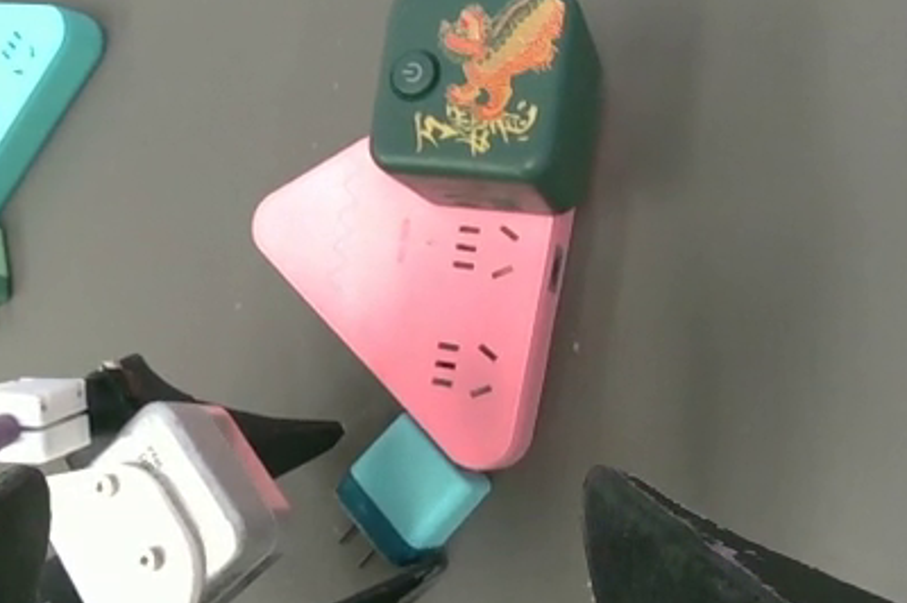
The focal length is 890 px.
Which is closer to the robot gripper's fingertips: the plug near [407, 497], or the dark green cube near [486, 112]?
The dark green cube.
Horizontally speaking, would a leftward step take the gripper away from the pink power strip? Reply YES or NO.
YES.
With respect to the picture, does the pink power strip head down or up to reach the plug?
Down.
